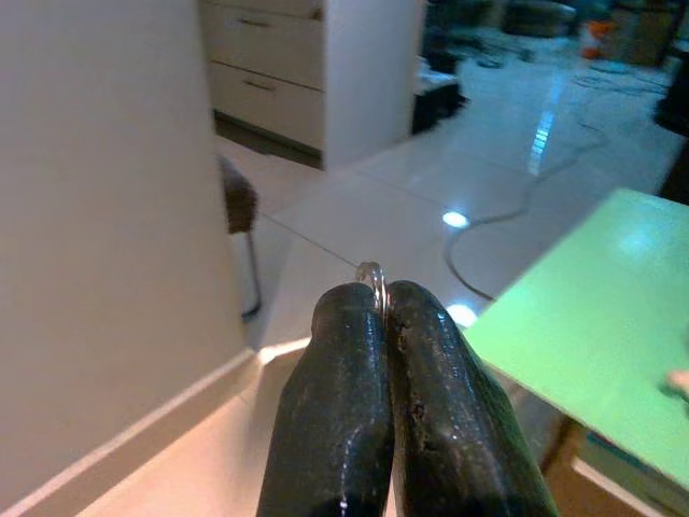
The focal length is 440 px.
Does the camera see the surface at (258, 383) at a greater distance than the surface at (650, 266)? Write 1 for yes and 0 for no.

1

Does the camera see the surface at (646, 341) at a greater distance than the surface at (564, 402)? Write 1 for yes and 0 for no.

1

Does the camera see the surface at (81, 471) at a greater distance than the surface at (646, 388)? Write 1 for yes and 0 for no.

1

